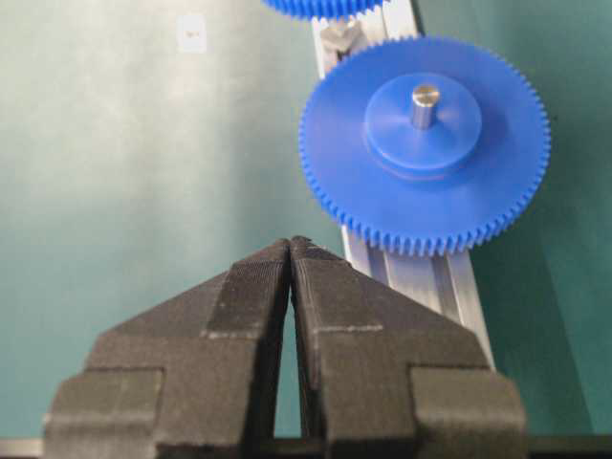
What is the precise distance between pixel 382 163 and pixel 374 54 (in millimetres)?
68

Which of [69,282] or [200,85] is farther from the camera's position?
[200,85]

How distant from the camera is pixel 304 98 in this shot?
1.252 feet

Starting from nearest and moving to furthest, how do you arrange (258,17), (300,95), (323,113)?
1. (323,113)
2. (300,95)
3. (258,17)

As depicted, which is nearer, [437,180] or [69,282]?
[437,180]

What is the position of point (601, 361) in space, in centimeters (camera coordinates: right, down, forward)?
(14.4, 5.9, 29.8)

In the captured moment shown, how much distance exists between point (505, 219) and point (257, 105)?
0.17m

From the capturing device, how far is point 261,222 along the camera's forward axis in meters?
0.35

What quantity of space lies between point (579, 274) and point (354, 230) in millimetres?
122

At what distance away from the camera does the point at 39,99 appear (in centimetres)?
40.3

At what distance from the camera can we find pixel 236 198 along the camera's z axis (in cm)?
35.7

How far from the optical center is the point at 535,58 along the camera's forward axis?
377 mm

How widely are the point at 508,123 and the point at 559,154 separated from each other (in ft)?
0.22

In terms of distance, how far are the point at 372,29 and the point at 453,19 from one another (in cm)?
6.2

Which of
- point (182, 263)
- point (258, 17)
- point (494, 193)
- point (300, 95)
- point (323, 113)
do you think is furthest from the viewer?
point (258, 17)

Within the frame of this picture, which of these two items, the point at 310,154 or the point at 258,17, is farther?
the point at 258,17

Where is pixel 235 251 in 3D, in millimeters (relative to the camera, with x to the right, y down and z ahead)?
(-37, 7, 343)

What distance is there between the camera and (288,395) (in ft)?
0.99

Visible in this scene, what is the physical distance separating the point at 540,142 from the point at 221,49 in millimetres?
215

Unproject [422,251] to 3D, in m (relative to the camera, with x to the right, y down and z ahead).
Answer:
(0.055, 0.006, 0.287)

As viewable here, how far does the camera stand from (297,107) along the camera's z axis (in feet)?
1.25

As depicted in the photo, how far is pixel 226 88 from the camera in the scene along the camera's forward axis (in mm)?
392

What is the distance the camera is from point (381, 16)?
375mm
